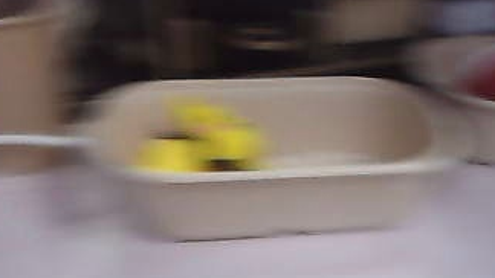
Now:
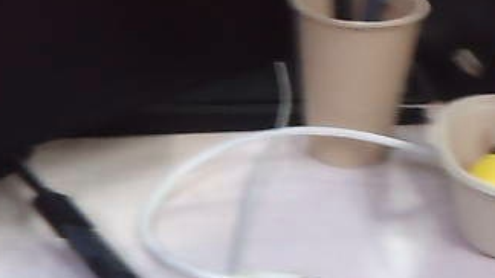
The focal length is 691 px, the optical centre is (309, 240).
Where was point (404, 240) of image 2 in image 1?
[82, 240]
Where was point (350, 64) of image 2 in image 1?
out of view
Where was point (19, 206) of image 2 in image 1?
out of view
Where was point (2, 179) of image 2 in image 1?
out of view
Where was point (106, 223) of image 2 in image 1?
out of view
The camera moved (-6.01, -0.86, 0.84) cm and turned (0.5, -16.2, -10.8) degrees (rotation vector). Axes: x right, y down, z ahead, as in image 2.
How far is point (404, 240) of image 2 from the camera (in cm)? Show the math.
Match in image 1: (82, 240)
Lens distortion: small
With the camera's turn undone = (82, 240) rotated by (-0.5, 16.2, 10.8) degrees = (287, 223)
Disparity in x = 287 - 404 = -117 px
Pixels from centre = 287 - 309 = -22 px
Depth = (focal length * move right - pixels from centre * move ahead) / disparity = (691 * (-6.01) - (-22) * 0.84) / (-117) = (-4152.91 - (-18.48)) / (-117) = -4134.43 / (-117) = 35.3 cm
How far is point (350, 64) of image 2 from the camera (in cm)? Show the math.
Match in image 1: out of view, so can't triangulate
Estimated depth: about 37.2 cm
